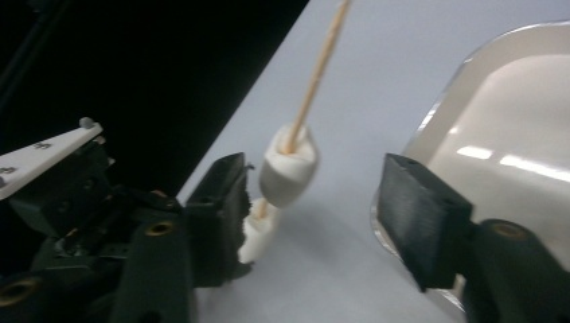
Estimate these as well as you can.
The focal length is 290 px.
In camera coordinates, the shallow white tray at column 511, row 135 has a depth of 16 cm.
Of the two, the spot at column 73, row 120 and the spot at column 464, row 55, the farther is the spot at column 73, row 120.
Between the shallow white tray at column 511, row 135 and the spot at column 373, row 179, the distance is 9 cm.
